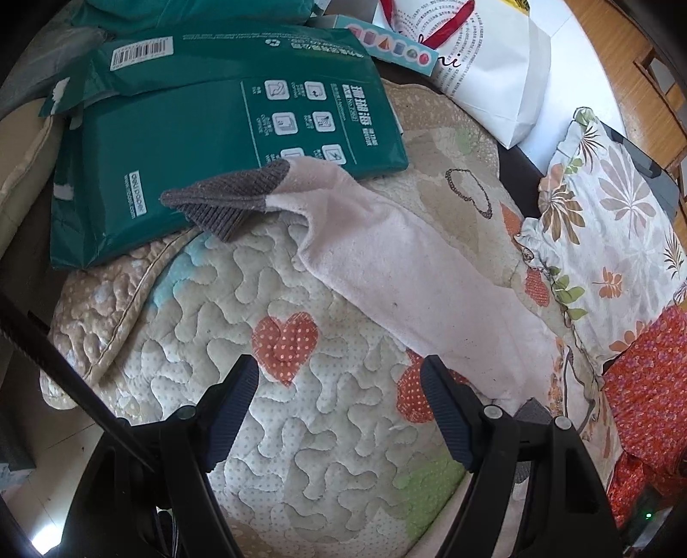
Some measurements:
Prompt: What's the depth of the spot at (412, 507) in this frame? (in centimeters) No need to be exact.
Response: ~14 cm

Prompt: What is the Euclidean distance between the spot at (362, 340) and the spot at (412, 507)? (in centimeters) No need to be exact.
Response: ~14 cm

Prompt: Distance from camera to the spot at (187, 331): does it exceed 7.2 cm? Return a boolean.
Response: True

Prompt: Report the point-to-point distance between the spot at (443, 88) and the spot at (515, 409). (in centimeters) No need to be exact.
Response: ~56 cm

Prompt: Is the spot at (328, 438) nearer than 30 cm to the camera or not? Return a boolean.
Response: True

